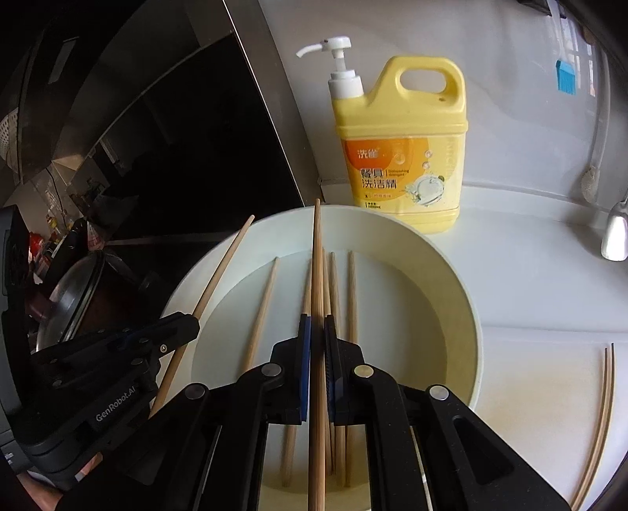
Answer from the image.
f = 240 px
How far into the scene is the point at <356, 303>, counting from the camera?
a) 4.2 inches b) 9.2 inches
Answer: b
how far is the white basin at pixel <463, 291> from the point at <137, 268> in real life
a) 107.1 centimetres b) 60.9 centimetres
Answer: b
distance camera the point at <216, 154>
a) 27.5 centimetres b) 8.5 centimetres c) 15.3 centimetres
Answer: a
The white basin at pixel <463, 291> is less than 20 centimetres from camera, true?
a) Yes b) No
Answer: a
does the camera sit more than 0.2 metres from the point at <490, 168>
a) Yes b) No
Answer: a
